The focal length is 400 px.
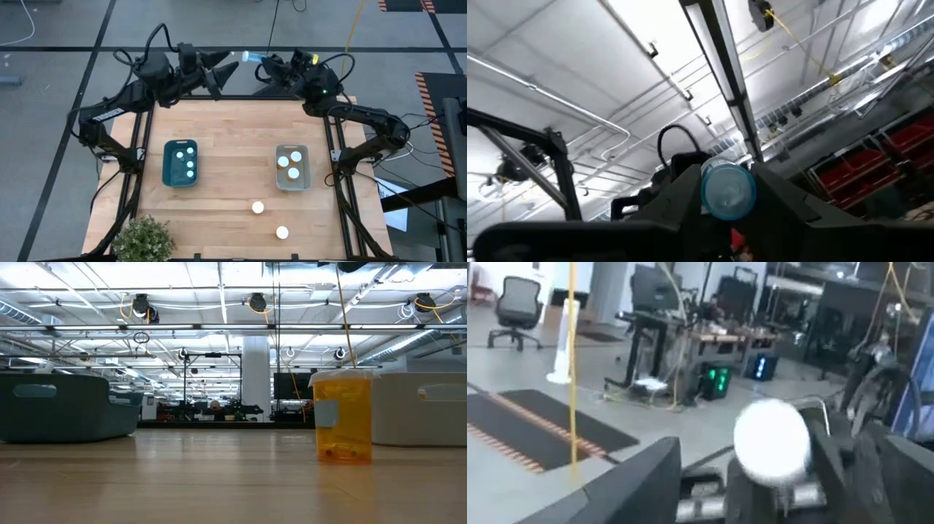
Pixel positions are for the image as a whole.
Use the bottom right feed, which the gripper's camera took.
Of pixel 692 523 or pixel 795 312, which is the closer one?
pixel 692 523

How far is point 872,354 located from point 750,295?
15.589 ft

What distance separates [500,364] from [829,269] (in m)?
4.225

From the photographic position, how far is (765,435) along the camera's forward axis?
5.35 inches

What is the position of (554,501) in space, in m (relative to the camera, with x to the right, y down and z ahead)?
(-0.861, 0.645, 2.520)

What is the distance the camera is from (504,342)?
5602mm

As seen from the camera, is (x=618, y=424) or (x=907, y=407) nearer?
(x=907, y=407)

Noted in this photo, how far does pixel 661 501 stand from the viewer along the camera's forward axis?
0.091 metres

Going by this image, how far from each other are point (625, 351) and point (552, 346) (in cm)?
100.8

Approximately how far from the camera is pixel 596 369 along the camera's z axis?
5.250 meters

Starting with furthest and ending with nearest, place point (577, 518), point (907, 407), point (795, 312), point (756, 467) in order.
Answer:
point (795, 312) → point (907, 407) → point (756, 467) → point (577, 518)

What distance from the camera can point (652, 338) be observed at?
4847 mm

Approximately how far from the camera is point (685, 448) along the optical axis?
3.657 meters

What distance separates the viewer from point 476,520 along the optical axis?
2.221 m

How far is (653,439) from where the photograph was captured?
372.2 centimetres

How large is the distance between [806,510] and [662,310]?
170.01 inches

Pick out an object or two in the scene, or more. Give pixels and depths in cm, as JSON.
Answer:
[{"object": "round white cap", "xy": [771, 443], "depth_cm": 13.6}]

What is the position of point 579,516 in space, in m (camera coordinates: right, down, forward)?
(-0.019, 0.020, 0.067)
